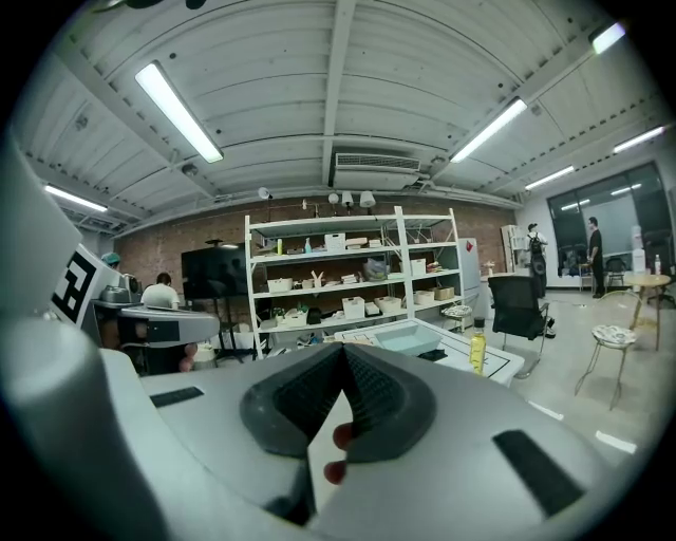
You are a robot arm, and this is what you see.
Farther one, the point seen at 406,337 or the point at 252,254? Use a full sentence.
Of the point seen at 406,337 and the point at 252,254, the one farther from the camera is the point at 252,254.
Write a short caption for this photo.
A gripper's fisheye view of a workshop with cluttered white shelves and people in the background.
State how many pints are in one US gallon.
There are 8 US pints in one US gallon.
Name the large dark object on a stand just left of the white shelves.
A flat-screen TV or monitor
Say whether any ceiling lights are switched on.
Yes, they are on
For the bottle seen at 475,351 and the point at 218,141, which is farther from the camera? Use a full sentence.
Of the bottle seen at 475,351 and the point at 218,141, the one with the larger depth is the point at 218,141.
